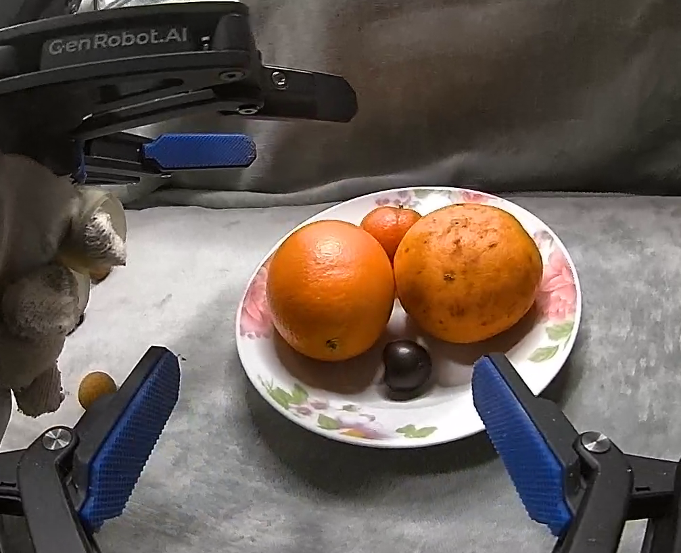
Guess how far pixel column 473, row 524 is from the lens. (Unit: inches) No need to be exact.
~5 in.
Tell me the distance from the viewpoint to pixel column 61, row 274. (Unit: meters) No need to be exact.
~0.11 m.
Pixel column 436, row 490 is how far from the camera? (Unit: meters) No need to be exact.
~0.15 m.
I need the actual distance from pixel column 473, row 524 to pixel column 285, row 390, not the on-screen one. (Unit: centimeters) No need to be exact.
~10 cm.
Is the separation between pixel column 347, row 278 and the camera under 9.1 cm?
Nope.
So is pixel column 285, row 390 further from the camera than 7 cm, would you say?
Yep.
